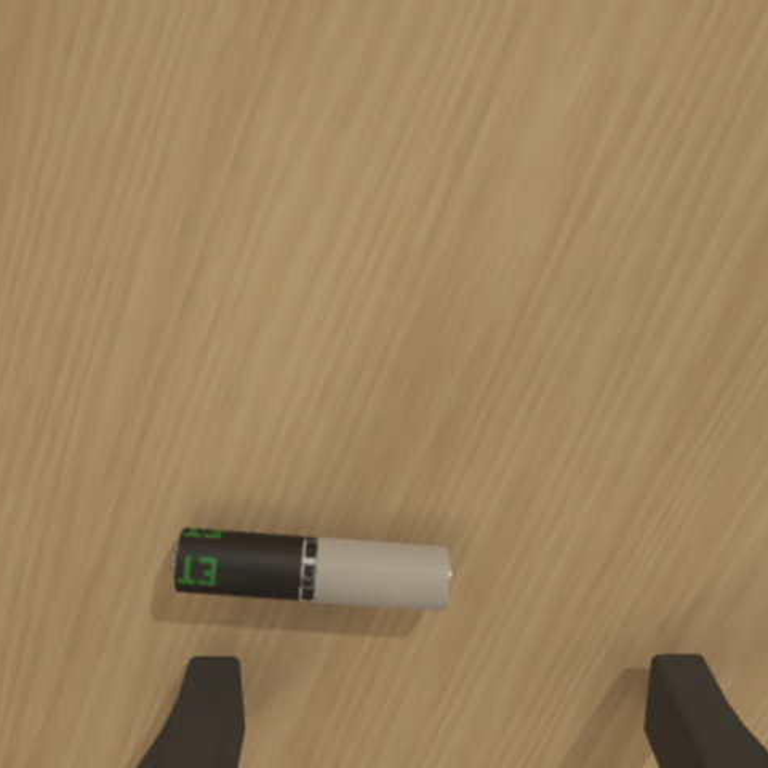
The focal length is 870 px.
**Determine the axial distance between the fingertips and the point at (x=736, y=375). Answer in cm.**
0.6 centimeters

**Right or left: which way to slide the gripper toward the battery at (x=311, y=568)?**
left

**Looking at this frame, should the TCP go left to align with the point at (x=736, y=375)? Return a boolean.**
false

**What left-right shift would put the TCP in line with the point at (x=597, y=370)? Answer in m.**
right by 0.022 meters

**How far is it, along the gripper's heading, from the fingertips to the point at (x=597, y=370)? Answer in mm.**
5 millimeters

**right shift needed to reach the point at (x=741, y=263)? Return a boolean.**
true

